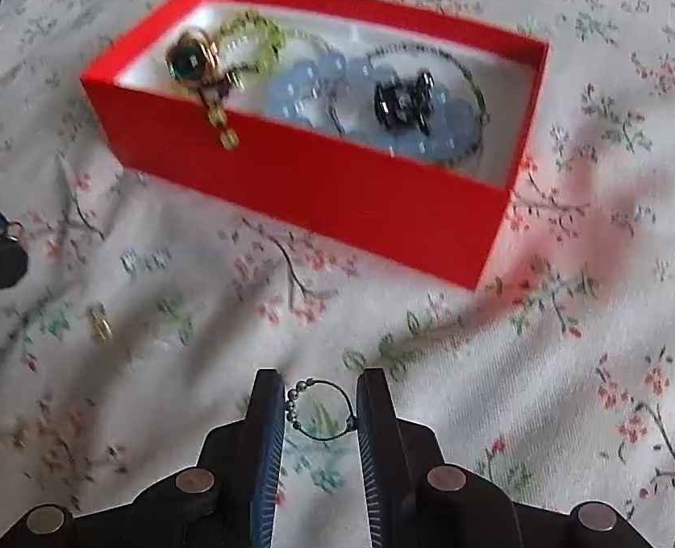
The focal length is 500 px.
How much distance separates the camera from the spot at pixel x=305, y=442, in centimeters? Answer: The estimated depth of the spot at pixel x=305, y=442 from the camera is 16.0 centimeters.
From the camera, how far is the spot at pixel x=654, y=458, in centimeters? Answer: Along the camera's viewing axis, the spot at pixel x=654, y=458 is 13.9 centimeters out.
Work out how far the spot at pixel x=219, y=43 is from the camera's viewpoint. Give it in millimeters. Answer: Measured from the camera, the spot at pixel x=219, y=43 is 216 millimeters away.
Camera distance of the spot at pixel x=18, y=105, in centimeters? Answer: From the lens, the spot at pixel x=18, y=105 is about 27.2 centimeters away.
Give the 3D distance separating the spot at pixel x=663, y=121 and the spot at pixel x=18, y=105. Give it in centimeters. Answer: Going straight from the spot at pixel x=663, y=121 to the spot at pixel x=18, y=105 covers 39.8 centimeters.
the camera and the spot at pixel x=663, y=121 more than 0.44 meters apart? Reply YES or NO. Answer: NO.
